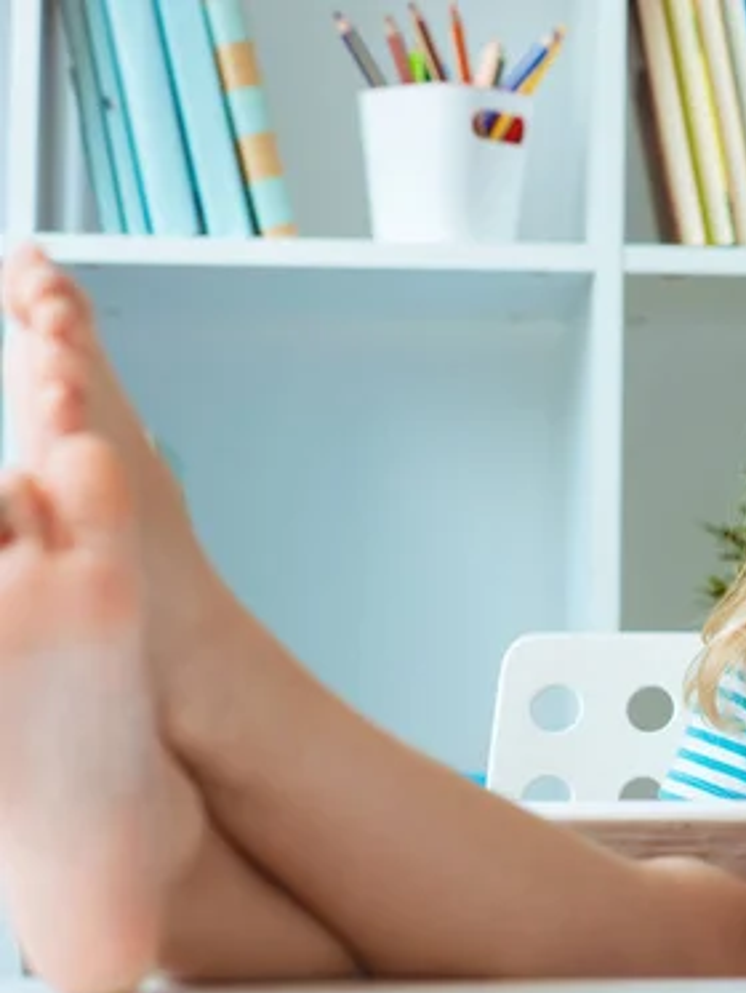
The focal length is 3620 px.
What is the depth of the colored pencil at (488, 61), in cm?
212.3
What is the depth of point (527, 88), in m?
2.14
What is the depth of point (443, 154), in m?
2.10
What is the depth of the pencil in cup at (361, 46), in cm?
213.3
